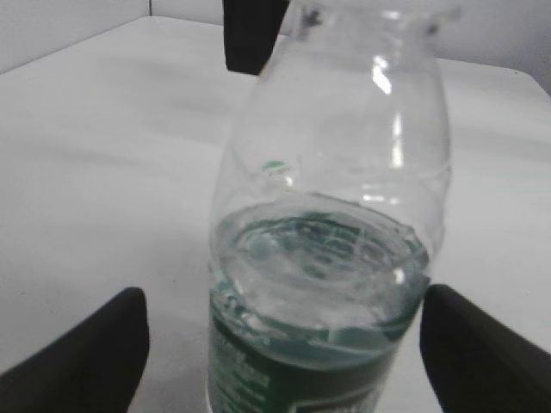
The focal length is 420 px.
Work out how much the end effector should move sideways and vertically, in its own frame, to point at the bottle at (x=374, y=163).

right by 7.2 centimeters, down by 2.1 centimeters

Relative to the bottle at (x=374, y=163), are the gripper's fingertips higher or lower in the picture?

lower

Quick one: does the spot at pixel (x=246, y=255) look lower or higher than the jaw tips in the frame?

higher

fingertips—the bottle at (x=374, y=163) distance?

22.7 centimeters

